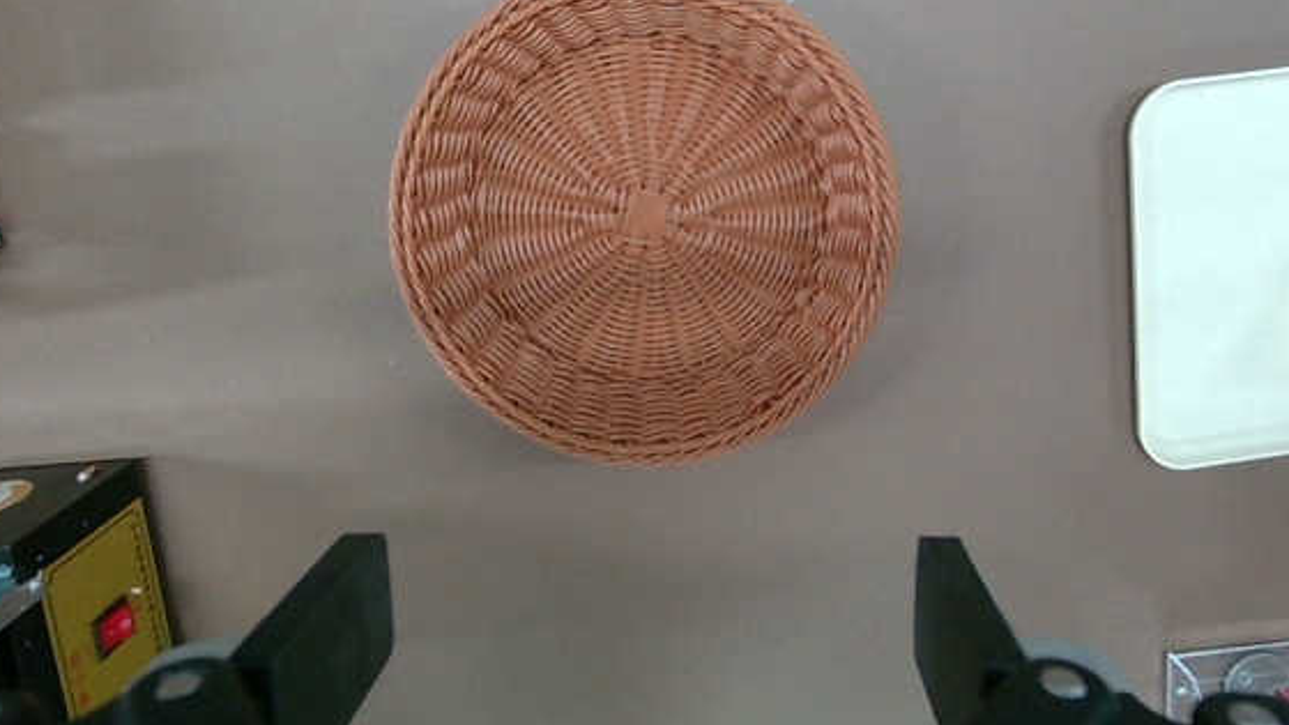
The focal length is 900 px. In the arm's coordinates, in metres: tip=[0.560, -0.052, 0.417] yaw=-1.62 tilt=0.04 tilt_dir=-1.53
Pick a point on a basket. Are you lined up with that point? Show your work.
Basket: pixel (645, 217)
Spot straight below the gripper: (677, 242)
Offset right in the image ~ -0.020 m
Offset up in the image ~ 0.016 m
Image right, in the arm's axes = (cos(yaw), sin(yaw)) = (cos(-1.62), sin(-1.62)) = (-0.049, -0.999)
Image up, in the arm's axes = (-sin(yaw), cos(yaw)) = (0.999, -0.049)
Move = offset right * image right + offset up * image up = -0.020 * (-0.049, -0.999) + 0.016 * (0.999, -0.049) = (0.017, 0.019) m
Target = tip + move = (0.560, -0.052) + (0.017, 0.019) = (0.577, -0.033) m
Length of the move = sqrt(0.017**2 + 0.019**2) = 0.025 m
Lined up (within 0.02 m)? 0.025 >= 0.02, so no
